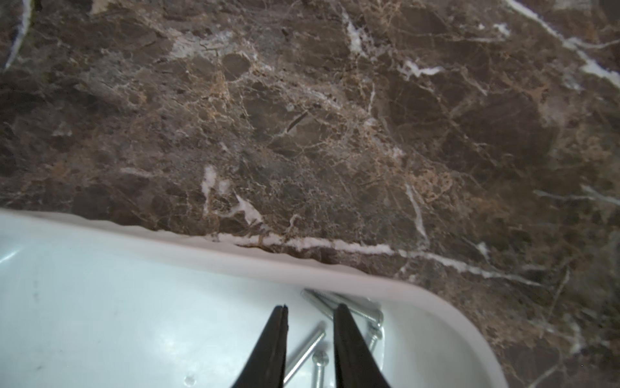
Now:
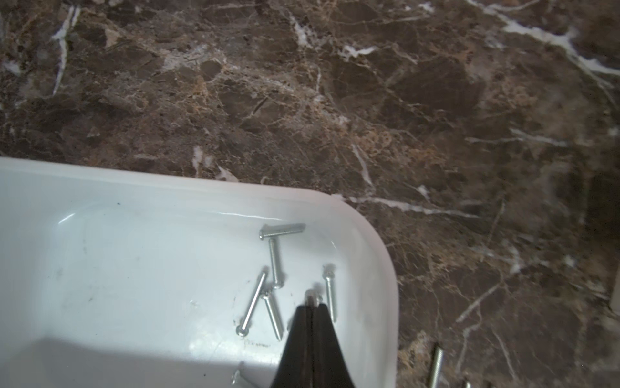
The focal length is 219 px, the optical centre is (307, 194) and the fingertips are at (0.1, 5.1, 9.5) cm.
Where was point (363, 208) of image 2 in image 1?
[413, 264]
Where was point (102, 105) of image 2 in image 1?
[79, 93]
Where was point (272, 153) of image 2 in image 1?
[307, 185]
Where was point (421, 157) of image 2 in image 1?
[484, 209]
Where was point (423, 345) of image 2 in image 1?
out of view
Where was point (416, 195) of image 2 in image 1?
[475, 254]
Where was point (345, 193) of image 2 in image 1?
[393, 244]
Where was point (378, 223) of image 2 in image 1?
[430, 284]
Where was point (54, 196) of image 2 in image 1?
out of view
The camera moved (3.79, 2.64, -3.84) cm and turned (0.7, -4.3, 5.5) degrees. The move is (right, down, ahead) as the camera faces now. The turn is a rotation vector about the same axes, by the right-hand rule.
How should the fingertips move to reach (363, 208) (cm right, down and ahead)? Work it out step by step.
In image 1: (413, 264)
Lens distortion: small
Without the rotation = (413, 264) rotated by (-0.7, 4.3, -5.5) degrees = (441, 258)
Disparity in x = 441 - 363 = 78 px
Pixels from centre = 441 - 307 = 134 px
Depth = (focal length * move right - pixels from centre * move ahead) / disparity = (219 * 3.79 - 134 * (-3.84)) / 78 = (830.01 - (-514.56)) / 78 = 1344.57 / 78 = 17.2 cm
Right of the camera = (x - centre x) * depth / focal length = (363 - 307) * 17.2 / 219 = 4.4 cm
Down from the camera = (y - centre y) * depth / focal length = (208 - 194) * 17.2 / 219 = 1.1 cm
Offset = (right, down, depth) - fingertips = (4.4, 1.1, 17.2) - (0.1, 5.1, 9.5) = (4.3, -4.0, 7.7) cm
Between the fingers? no
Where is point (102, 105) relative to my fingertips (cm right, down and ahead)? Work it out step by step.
In image 1: (79, 93)
Lens distortion: small
Without the rotation = (79, 93) rotated by (-0.7, 4.3, -5.5) degrees = (104, 123)
Disparity in y = 123 - 105 = 18 px
Pixels from centre = 123 - 194 = -71 px
Depth = (focal length * move down - pixels from centre * move ahead) / disparity = (219 * 2.64 - (-71) * (-3.84)) / 18 = (578.16 - 272.64) / 18 = 305.52 / 18 = 17.0 cm
Right of the camera ≈ -16.0 cm
Down from the camera ≈ -6.5 cm
Offset = (right, down, depth) - fingertips = (-16.0, -6.5, 17.0) - (0.1, 5.1, 9.5) = (-16.1, -11.6, 7.5) cm
Between the fingers? no
